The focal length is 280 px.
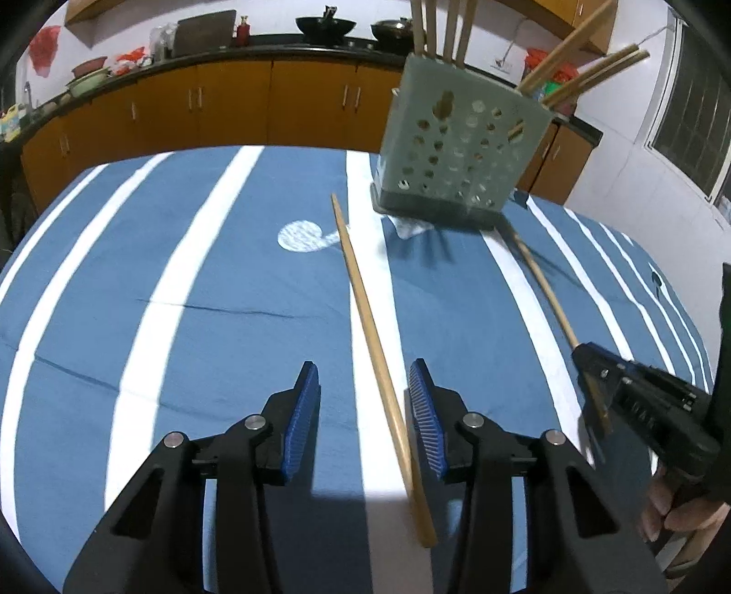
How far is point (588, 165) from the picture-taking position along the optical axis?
4.269 ft

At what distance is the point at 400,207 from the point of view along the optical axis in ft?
0.82

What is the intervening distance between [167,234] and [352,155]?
23.9 centimetres

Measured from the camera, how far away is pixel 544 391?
15.7cm

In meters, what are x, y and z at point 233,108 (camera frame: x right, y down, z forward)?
(-0.639, -0.910, 1.035)

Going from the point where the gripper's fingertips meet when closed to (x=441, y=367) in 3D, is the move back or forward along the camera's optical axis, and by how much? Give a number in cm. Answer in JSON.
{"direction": "forward", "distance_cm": 2.9}

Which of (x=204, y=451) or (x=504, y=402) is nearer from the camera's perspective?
(x=204, y=451)

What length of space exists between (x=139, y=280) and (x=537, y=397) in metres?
0.29

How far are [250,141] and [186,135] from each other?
37.7 cm

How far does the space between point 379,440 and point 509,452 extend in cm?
7.6

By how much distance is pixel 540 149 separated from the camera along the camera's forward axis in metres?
1.28

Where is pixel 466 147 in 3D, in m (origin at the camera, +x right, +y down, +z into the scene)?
(0.085, -0.124, 0.201)

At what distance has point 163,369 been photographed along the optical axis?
0.12 meters

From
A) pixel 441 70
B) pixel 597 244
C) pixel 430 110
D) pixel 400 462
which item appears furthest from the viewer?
pixel 597 244

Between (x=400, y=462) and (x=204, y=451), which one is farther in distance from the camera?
(x=400, y=462)

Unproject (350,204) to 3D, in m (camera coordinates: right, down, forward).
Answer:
(-0.014, -0.085, 0.252)

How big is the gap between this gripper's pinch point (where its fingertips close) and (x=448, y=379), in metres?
0.06

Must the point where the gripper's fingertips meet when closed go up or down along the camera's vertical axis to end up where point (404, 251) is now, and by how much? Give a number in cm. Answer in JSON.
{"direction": "up", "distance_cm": 7.0}

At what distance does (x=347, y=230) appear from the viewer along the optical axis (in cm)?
22.6

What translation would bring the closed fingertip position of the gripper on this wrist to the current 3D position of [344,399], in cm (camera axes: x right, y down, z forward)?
(-1.0, 1.7, 0.7)

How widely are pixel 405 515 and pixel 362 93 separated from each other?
143.3 cm

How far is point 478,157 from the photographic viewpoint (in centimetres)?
21.0

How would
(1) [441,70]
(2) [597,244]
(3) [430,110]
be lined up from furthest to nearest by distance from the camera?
(2) [597,244], (3) [430,110], (1) [441,70]

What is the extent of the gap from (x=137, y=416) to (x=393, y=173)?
0.25 meters

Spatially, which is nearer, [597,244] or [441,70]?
[441,70]

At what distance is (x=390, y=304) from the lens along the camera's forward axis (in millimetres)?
183

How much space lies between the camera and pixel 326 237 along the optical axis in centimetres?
21.6
